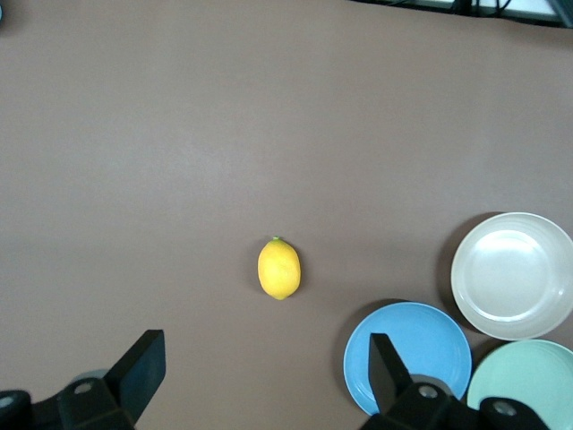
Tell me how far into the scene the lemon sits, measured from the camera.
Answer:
494mm
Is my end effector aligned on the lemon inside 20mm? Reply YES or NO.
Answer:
NO
